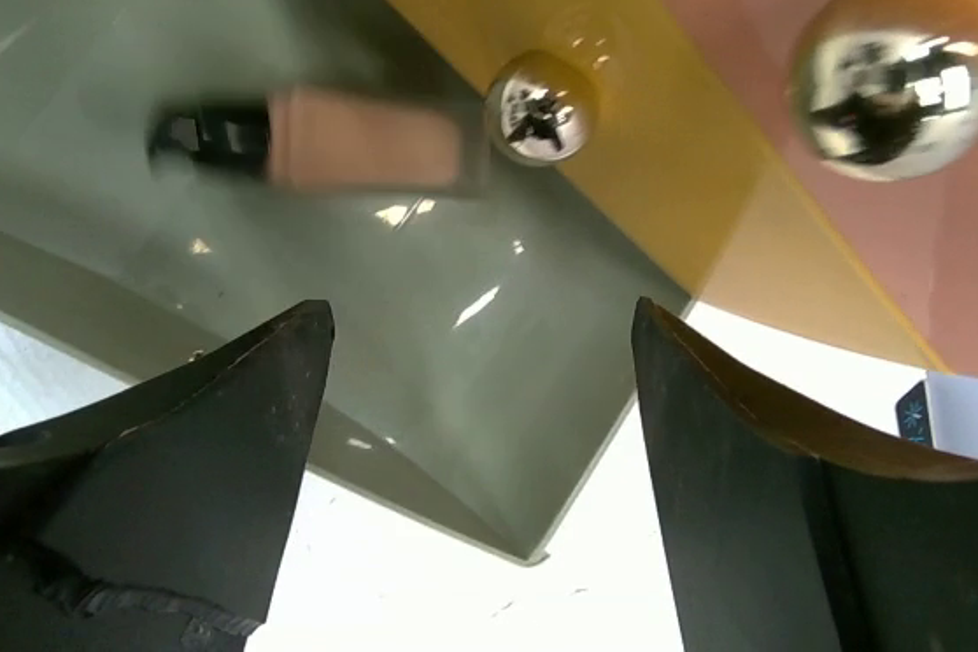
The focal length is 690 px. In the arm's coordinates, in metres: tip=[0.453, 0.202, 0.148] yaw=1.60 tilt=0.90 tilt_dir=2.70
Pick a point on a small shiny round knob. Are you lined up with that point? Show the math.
Small shiny round knob: at (540, 104)
Where the gripper would land if it went straight down: (326, 250)
Offset right in the image ≈ 0.003 m
Offset up in the image ≈ 0.045 m
Image right, in the arm's axes = (cos(yaw), sin(yaw)) = (cos(1.60), sin(1.60)) = (-0.029, 1.000)
Image up, in the arm's axes = (-sin(yaw), cos(yaw)) = (-1.000, -0.029)
Move = offset right × image right + offset up × image up = 0.003 × (-0.029, 1.000) + 0.045 × (-1.000, -0.029) = (-0.045, 0.002) m
Goal = tip + move = (0.453, 0.202) + (-0.045, 0.002) = (0.408, 0.204) m
Length of the move = √((-0.045)² + 0.002²) = 0.045 m
Lined up (within 0.02 m)? 0.045 ≥ 0.02, so no
